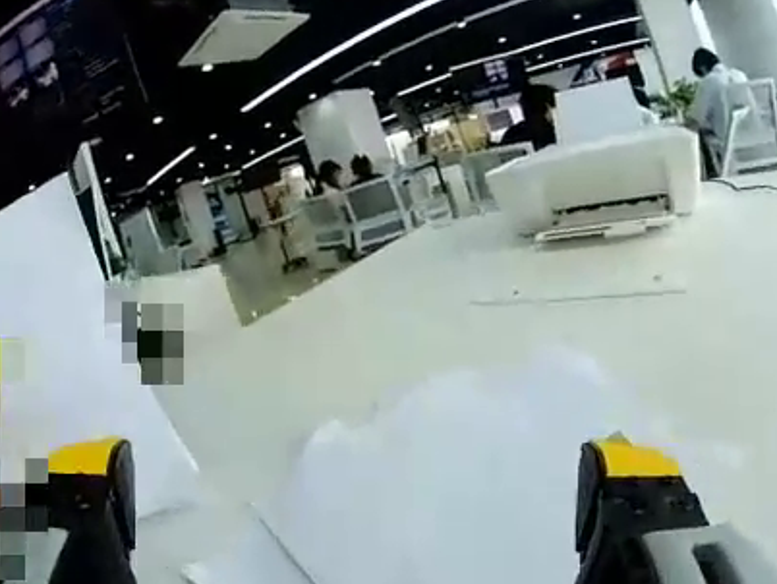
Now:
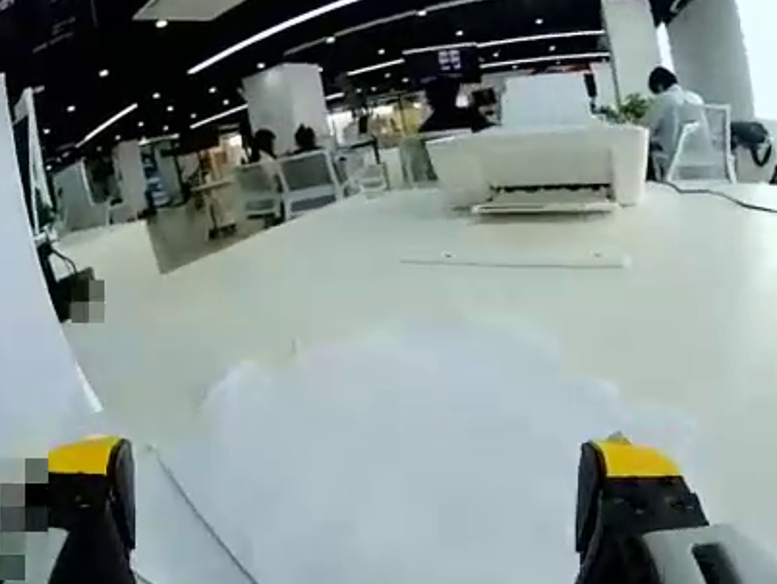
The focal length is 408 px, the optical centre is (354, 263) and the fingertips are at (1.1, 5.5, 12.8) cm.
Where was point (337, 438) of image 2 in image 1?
[415, 491]
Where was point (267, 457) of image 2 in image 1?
[354, 510]
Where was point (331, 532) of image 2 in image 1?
[409, 576]
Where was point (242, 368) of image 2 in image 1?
[329, 423]
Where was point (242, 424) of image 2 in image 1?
[332, 479]
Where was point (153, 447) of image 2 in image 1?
[252, 504]
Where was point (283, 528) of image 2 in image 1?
[369, 568]
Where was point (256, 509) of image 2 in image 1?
[345, 552]
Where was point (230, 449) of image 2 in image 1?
[321, 504]
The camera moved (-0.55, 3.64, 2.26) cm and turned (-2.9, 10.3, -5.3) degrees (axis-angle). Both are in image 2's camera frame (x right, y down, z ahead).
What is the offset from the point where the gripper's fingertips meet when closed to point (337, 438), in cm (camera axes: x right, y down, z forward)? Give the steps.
Same point in image 1: (415, 491)
Lens distortion: too large to triangulate
Depth ≈ 23.6 cm
Right of the camera ≈ -1.0 cm
Down from the camera ≈ 10.8 cm
From the fingertips = (right, down, depth) − fingertips = (-1.0, 10.8, 23.6) − (1.1, 5.5, 12.8) = (-2.1, 5.3, 10.8) cm
If I closed now, would that point be between the fingertips? no
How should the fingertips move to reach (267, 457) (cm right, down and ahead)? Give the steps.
Same point in image 1: (354, 510)
Lens distortion: too large to triangulate
Depth ≈ 22.5 cm
Right of the camera ≈ -5.3 cm
Down from the camera ≈ 11.8 cm
From the fingertips = (right, down, depth) − fingertips = (-5.3, 11.8, 22.5) − (1.1, 5.5, 12.8) = (-6.4, 6.3, 9.7) cm
If I closed now, would that point be between the fingertips? no
